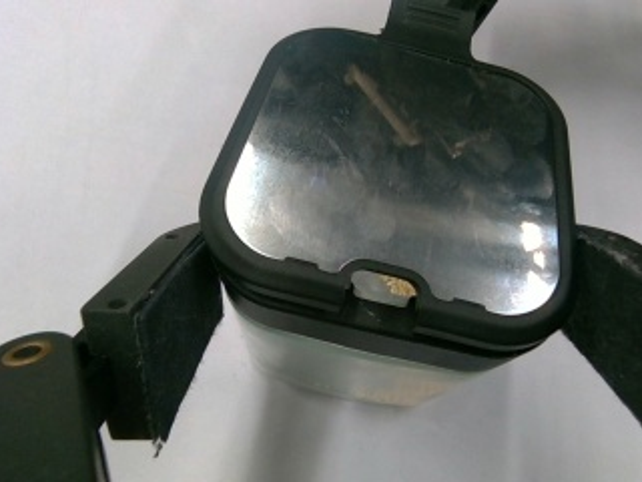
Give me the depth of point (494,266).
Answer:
7.4 cm
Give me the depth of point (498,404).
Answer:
15.5 cm
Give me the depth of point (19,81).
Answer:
21.1 cm
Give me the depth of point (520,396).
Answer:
15.7 cm
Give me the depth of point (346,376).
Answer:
10.6 cm
